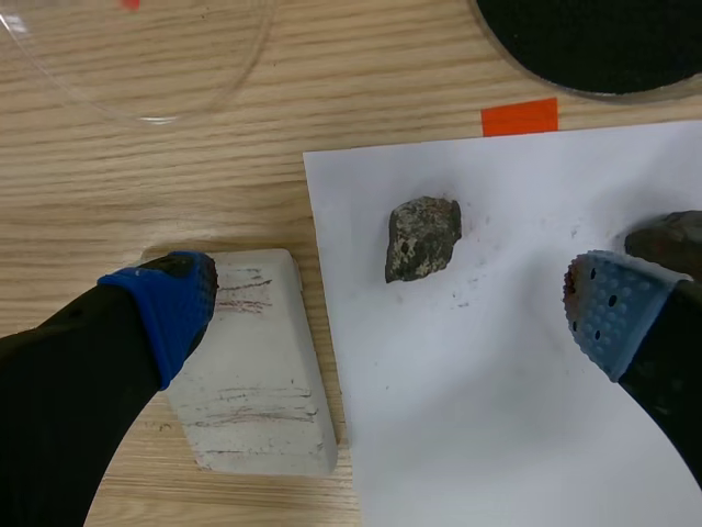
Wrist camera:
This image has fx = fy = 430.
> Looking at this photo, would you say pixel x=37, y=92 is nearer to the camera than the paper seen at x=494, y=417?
Yes.
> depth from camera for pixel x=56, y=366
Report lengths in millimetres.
65 mm.
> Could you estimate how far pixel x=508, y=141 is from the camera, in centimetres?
12.3 cm.
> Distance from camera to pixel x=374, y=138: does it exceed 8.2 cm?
Yes.
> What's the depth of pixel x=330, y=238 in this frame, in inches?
5.7 in.
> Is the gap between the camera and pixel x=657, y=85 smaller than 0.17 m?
Yes.
